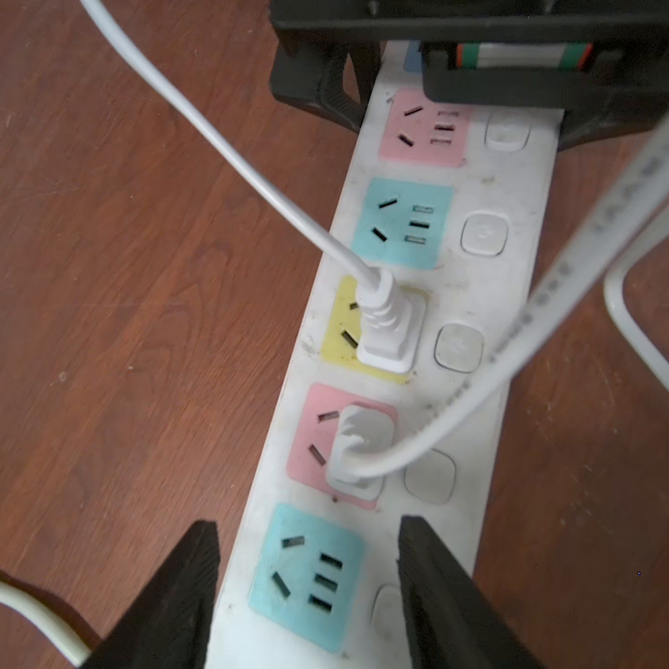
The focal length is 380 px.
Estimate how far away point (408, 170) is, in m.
0.147
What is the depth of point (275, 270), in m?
0.190
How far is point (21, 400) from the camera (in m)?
0.214
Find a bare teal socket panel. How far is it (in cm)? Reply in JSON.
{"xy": [308, 580], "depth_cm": 12.1}
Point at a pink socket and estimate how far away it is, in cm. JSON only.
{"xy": [311, 436], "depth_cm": 13.2}
